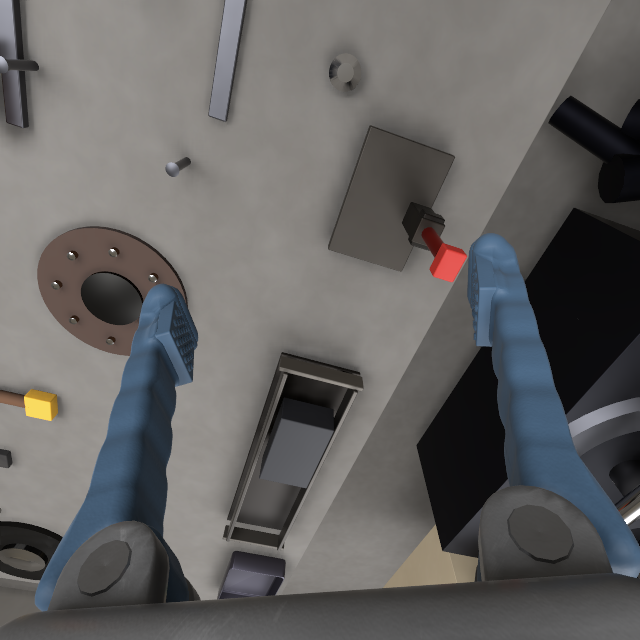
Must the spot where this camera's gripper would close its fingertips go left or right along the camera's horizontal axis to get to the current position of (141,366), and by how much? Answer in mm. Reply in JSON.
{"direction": "left", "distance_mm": 61}

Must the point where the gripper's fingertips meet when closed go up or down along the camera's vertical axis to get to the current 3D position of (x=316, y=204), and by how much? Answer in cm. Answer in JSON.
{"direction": "up", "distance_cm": 14.2}

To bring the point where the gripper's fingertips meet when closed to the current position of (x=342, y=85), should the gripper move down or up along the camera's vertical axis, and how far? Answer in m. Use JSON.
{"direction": "up", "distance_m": 0.248}

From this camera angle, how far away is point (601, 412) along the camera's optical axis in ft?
2.932

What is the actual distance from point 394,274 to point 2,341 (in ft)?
2.144

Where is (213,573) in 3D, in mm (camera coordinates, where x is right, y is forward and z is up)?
(-287, 1043, -683)

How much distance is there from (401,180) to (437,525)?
1.214 metres

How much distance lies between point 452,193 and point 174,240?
38.7cm

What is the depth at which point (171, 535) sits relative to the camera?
94.8 cm

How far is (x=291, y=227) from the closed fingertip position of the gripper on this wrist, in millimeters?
381

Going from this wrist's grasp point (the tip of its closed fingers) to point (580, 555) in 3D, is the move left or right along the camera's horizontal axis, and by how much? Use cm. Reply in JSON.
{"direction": "right", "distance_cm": 3.8}

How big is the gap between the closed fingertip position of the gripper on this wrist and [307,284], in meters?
0.409

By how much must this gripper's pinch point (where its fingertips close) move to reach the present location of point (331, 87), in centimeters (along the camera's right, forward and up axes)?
(1.1, 27.3, 25.6)

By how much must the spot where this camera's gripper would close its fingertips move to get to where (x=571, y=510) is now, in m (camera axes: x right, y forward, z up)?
(0.040, -0.111, -0.046)

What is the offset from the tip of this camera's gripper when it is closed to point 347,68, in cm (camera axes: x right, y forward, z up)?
(2.8, 24.4, 26.0)

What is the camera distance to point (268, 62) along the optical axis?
0.437m

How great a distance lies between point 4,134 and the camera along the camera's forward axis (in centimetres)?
48.0

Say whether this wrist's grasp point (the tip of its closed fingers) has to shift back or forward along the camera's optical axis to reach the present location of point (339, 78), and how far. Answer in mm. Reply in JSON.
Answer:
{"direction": "forward", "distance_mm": 249}

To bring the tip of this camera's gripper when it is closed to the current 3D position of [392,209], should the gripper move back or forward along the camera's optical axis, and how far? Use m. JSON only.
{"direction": "forward", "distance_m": 0.323}

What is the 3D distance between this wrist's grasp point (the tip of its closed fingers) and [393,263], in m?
0.381
